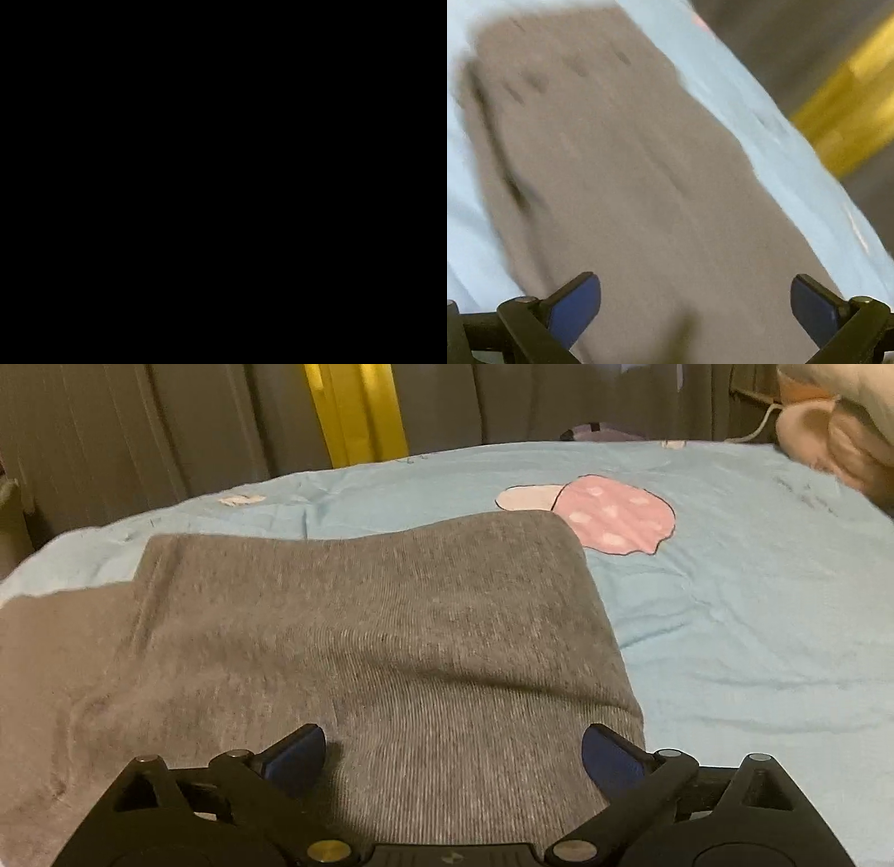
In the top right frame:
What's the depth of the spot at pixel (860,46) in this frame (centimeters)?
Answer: 100.6 centimeters
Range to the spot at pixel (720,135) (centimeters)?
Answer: 29.5 centimeters
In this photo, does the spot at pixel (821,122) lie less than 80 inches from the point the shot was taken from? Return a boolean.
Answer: true
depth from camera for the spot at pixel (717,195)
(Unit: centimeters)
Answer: 27.7 centimeters
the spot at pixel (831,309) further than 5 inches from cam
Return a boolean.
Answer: false
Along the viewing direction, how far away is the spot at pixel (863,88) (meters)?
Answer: 1.036 meters
